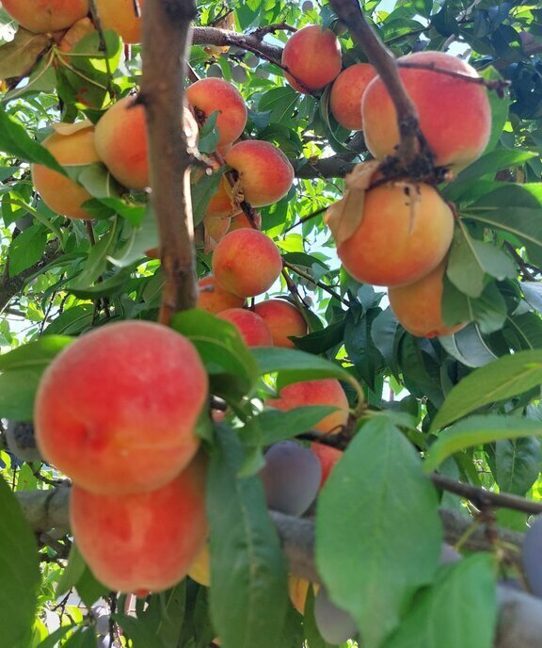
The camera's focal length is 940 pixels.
Edge to edge, how wide is the red blushed peach at (120, 408)?
a: 6.9 centimetres b: 14.3 centimetres
a
How far are the red blushed peach at (120, 408) and the green leaf at (219, 352) from each other?
a: 13.7 centimetres b: 6.4 centimetres
b
Along the viewing direction, how far away is the green leaf at (219, 352)?
a: 73.8 centimetres b: 134.1 centimetres c: 40.6 centimetres d: 22.3 centimetres
c
